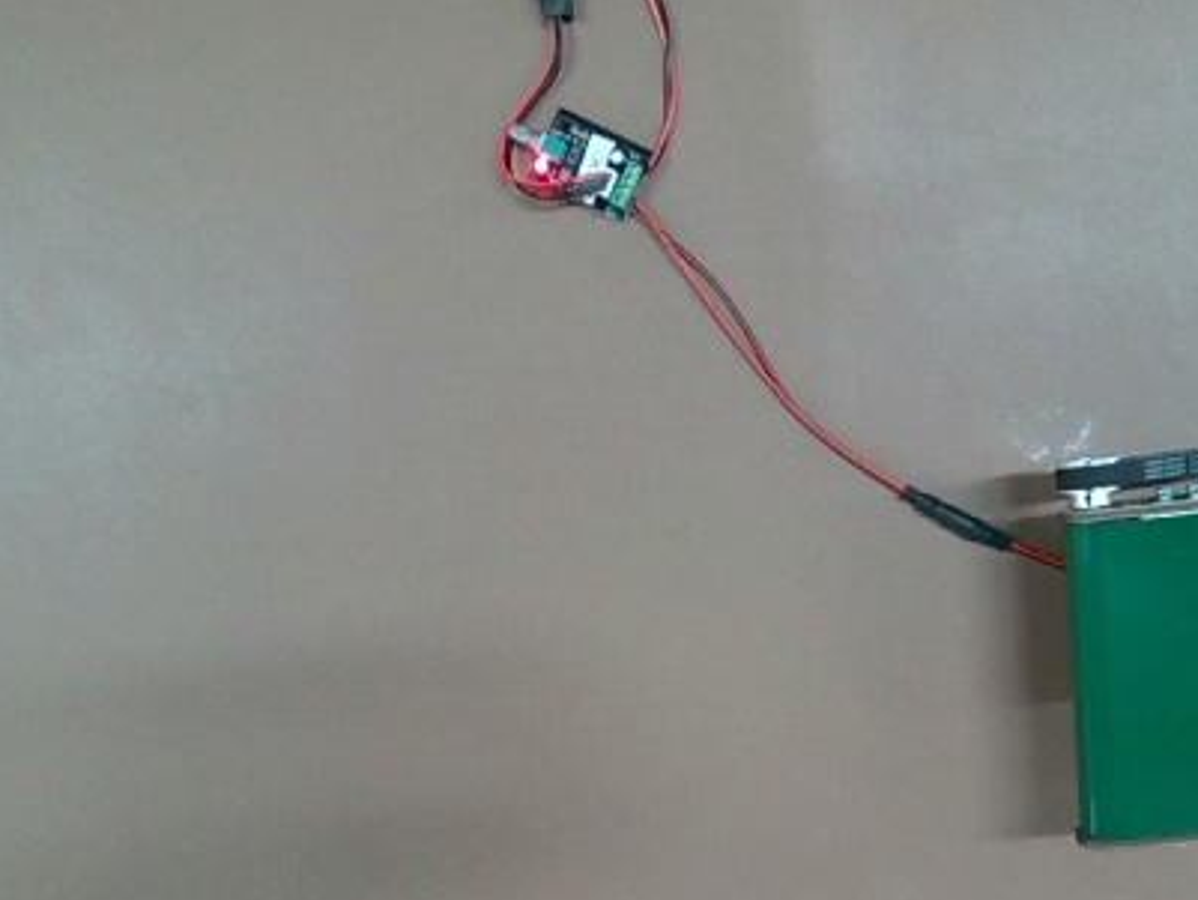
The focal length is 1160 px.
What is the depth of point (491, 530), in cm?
58.4
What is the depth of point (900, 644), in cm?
59.0
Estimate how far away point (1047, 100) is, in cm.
53.9
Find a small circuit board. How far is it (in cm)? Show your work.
Pixel: (581, 150)
Edges: (542, 141), (636, 188)
Apparent size = √((636 - 542)² + (188 - 141)²) = 105 px
True size ≈ 4.9 cm
Depth = focal length · true size / apparent size = 1160 · 4.9 / 105 = 54.1 cm
